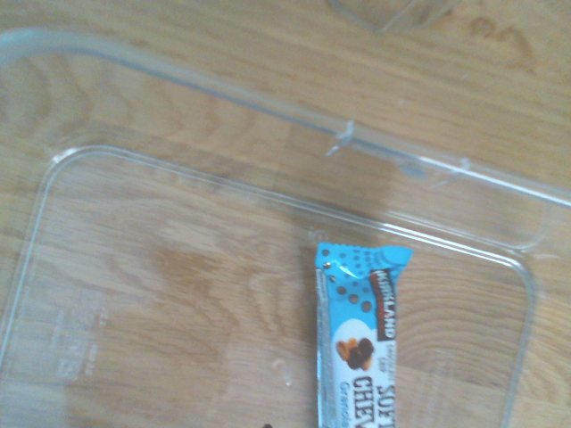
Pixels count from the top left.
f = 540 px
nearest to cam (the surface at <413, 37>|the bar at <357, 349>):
the bar at <357, 349>
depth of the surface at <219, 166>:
22.6 cm
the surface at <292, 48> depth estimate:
23.4 cm
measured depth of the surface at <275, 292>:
23.3 cm
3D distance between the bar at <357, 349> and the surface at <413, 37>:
14.0 cm
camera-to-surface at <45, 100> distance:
21.1 cm
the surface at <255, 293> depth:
23.1 cm
